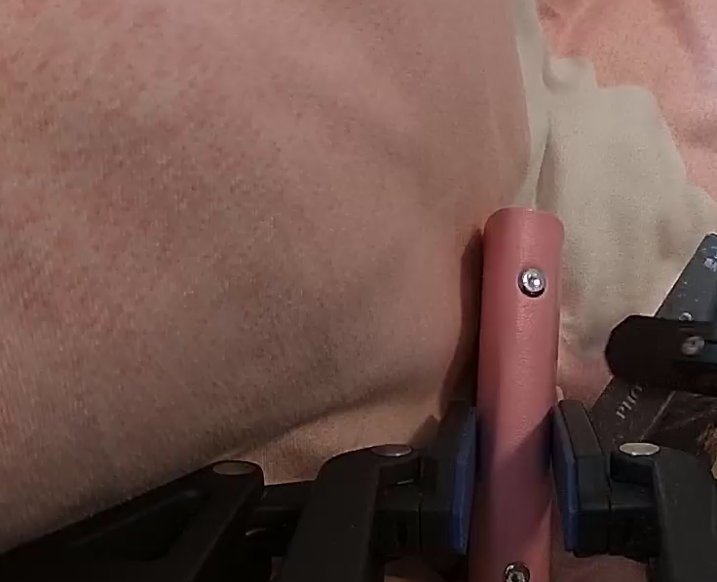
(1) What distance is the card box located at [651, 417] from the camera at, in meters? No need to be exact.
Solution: 0.18 meters.
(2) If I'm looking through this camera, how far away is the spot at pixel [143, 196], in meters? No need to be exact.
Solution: 0.07 meters.
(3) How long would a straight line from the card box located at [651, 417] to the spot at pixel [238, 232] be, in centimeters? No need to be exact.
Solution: 13 centimeters.
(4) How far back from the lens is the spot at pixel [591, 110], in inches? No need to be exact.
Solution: 10 inches.
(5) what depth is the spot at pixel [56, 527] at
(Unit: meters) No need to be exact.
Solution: 0.08 meters.
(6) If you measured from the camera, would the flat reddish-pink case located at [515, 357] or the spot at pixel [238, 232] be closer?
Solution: The spot at pixel [238, 232].
